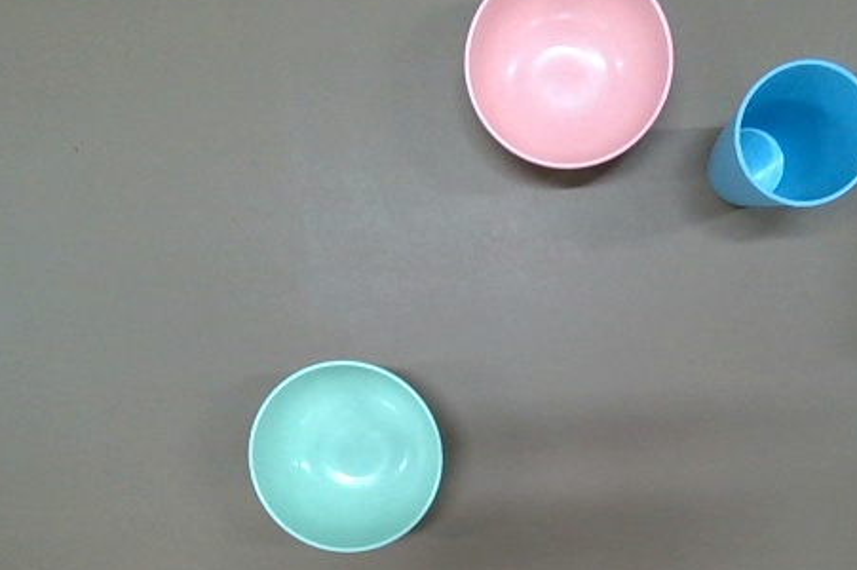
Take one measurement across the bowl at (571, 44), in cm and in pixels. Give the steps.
Actual span ≈ 13.7 cm
Opposite edges: (464, 60), (673, 60)
Span in pixels = 673 - 464 = 209 px
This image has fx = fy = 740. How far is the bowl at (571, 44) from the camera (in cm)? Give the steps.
Distance = focal length × actual span / span in pixels = 740 × 13.7 / 209 = 48.5 cm
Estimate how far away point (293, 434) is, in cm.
54.0
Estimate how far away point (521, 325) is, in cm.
54.9
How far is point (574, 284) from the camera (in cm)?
54.4
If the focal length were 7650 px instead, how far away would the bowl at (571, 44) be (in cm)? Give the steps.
Distance = focal length × actual span / span in pixels = 7650 × 13.7 / 209 = 501.5 cm
